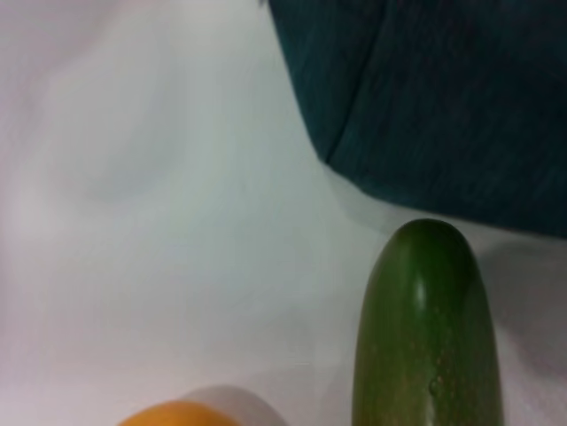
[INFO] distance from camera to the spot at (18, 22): 0.261 m.
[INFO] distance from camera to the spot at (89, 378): 0.222 m.
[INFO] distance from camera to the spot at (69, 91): 0.253 m.
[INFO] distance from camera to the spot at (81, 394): 0.221 m.
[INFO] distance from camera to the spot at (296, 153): 0.242 m.
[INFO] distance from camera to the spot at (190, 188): 0.241 m.
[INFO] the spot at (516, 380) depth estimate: 0.213 m.
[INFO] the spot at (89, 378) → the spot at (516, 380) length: 0.172 m.
